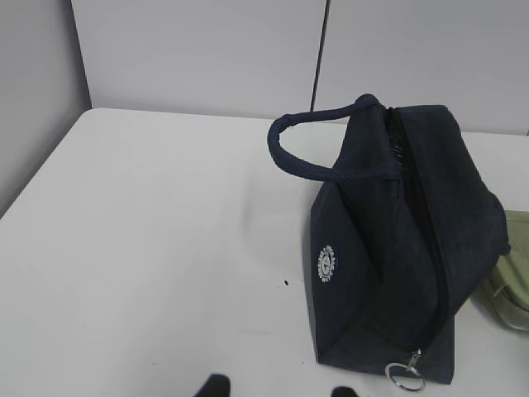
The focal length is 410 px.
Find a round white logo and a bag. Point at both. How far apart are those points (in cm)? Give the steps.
Round white logo: pixel (326, 260), depth ≈ 44.0 cm
Bag: pixel (408, 227), depth ≈ 32.7 cm
Offset in the image plane ≈ 6.8 cm
Depth offset = 44.0 - 32.7 = 11.3 cm
Distance = √(offset in the image plane² + depth offset²) = √(6.8² + 11.3²) = 13.2 cm
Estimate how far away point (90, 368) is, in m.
0.410
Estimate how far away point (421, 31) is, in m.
0.668
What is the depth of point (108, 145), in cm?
65.9
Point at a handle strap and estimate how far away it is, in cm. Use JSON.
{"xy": [384, 171], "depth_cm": 34.4}
